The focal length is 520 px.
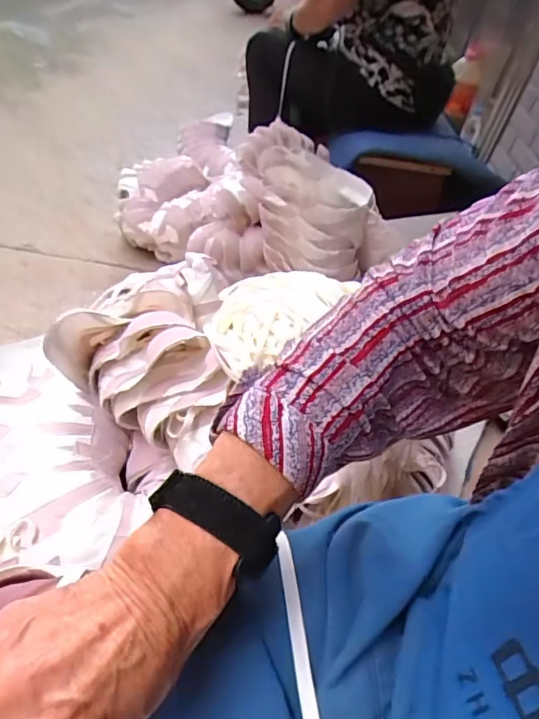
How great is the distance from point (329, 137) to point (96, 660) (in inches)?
58.77

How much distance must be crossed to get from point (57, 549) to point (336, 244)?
73.0 cm

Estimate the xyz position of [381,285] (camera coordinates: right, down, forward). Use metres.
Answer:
(0.063, -0.042, 0.293)

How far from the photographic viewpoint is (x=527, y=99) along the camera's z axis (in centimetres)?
173.2

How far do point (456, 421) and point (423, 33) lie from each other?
4.131 ft

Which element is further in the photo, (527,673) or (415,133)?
(415,133)

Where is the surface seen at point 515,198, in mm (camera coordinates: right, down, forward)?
(120, -79, 255)

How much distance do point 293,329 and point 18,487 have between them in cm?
37.6

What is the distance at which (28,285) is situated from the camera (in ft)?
3.93

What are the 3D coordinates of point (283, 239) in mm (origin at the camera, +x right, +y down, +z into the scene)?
(28, -245, 1069)

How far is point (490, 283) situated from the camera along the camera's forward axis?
0.829ft

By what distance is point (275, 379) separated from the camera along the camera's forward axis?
0.28 m

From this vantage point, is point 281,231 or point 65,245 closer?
point 281,231

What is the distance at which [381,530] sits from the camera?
1.104ft

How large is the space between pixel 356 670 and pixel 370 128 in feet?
4.75

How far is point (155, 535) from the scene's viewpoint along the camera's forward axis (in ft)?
0.80

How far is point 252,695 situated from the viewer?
28.0 centimetres

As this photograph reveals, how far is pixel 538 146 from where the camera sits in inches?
62.16

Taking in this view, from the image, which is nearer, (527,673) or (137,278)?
(527,673)

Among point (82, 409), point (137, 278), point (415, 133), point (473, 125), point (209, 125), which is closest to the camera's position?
point (82, 409)

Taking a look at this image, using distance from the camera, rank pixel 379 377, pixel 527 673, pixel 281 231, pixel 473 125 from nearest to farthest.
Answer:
pixel 527 673, pixel 379 377, pixel 281 231, pixel 473 125

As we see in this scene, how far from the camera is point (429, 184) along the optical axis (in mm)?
1384

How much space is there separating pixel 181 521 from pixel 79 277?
43.97 inches
